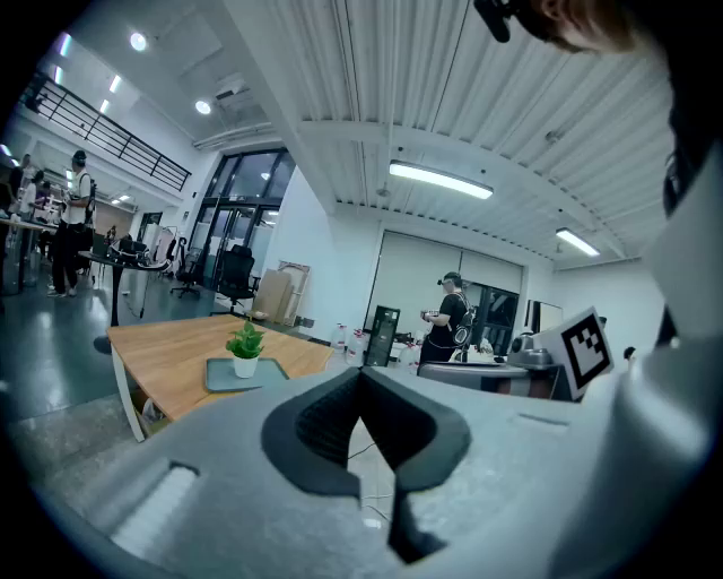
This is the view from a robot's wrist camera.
How far off is the spot at (x=467, y=144) from whoever took this picture (metres)?
Answer: Around 1.25 metres
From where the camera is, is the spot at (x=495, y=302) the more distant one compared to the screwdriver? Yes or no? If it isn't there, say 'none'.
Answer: none
Locate a potted plant with one point. If it isn't there, say 'none'.
Answer: (x=243, y=347)
